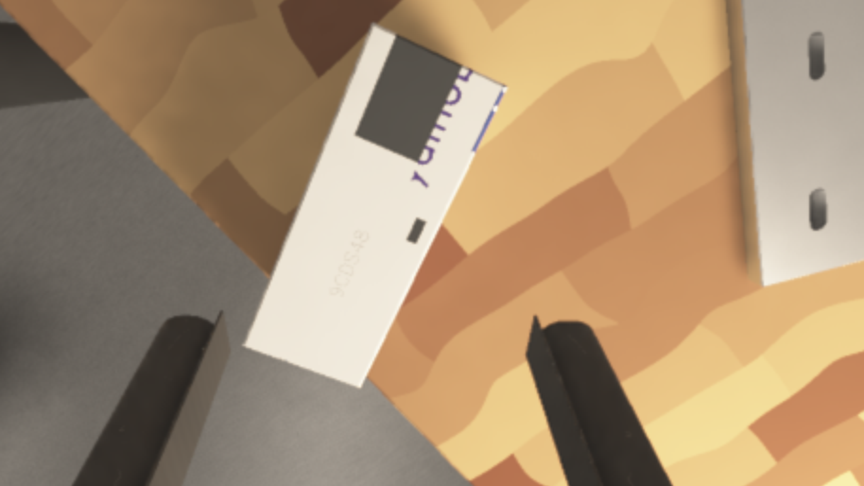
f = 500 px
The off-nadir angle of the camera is 21 degrees.
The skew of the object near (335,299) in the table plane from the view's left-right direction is 65 degrees.
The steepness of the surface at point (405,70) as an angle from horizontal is 0 degrees.
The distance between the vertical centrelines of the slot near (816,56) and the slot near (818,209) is 58mm.
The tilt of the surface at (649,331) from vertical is 90 degrees.
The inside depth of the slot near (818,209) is 6mm.
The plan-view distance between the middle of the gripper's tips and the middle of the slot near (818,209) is 169mm.
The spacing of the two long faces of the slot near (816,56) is 5mm.
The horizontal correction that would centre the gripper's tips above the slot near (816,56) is 163mm.
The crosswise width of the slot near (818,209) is 7mm.
